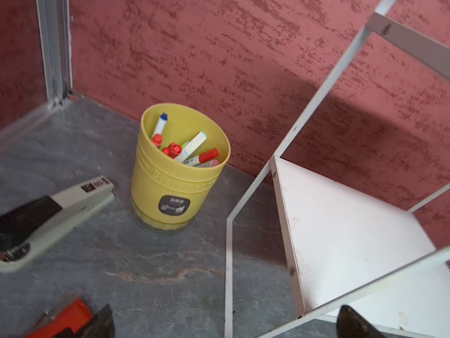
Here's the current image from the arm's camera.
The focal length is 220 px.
- Is the grey-and-black stapler further left than the gripper is? (Y/N)
- Y.
- Report the distance the grey-and-black stapler lies ahead of the fingertips along the gripper's heading. Use centimetres. Round it.
- It's 15 cm.
